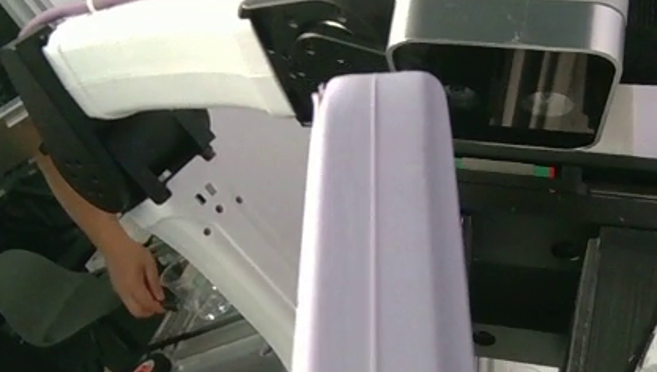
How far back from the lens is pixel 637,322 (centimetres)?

14.0 cm

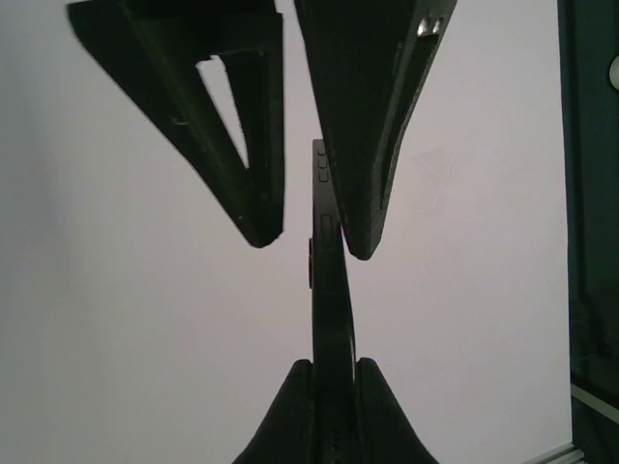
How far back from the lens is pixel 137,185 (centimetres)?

50.2 cm

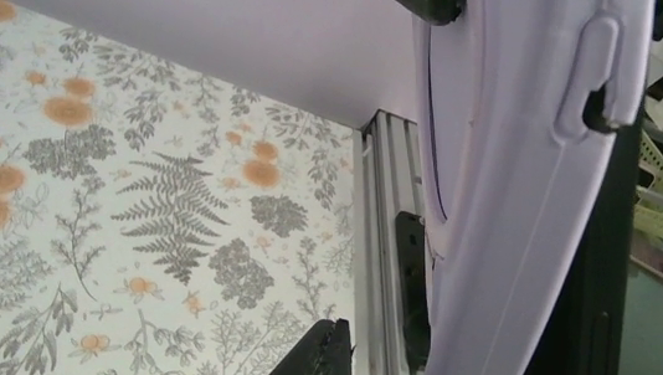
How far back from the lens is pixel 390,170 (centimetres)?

70.0 cm

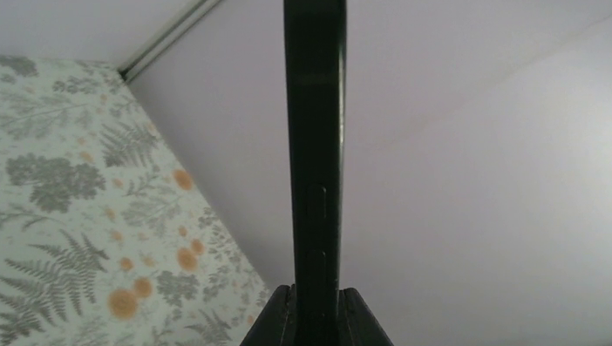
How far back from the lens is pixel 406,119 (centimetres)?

69.6 cm

